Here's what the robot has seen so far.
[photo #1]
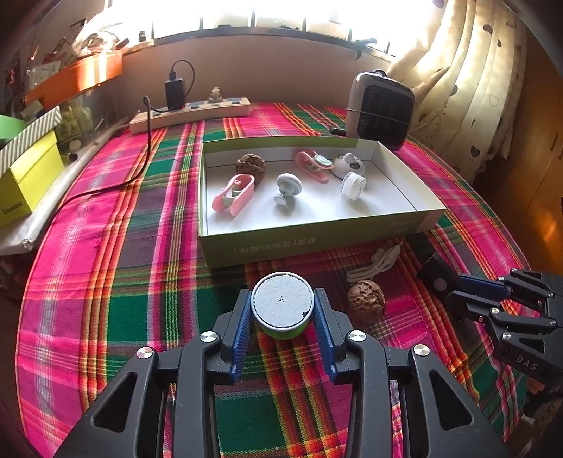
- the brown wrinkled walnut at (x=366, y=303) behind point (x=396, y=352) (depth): 5.5cm
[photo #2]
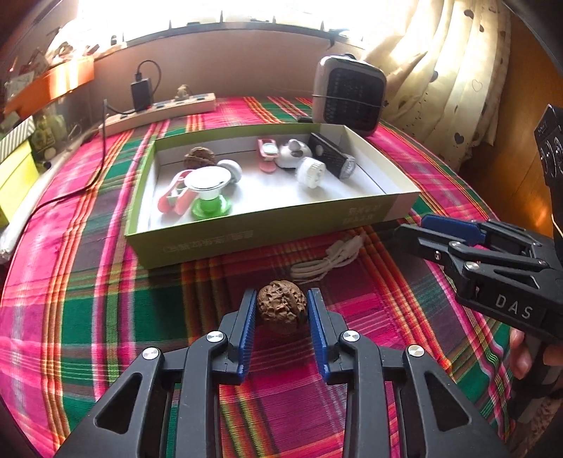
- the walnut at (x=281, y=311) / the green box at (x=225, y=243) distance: 5.9cm
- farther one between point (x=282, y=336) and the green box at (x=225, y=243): the green box at (x=225, y=243)
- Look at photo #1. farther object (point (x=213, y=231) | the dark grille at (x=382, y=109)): the dark grille at (x=382, y=109)
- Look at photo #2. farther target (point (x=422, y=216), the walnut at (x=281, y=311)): point (x=422, y=216)
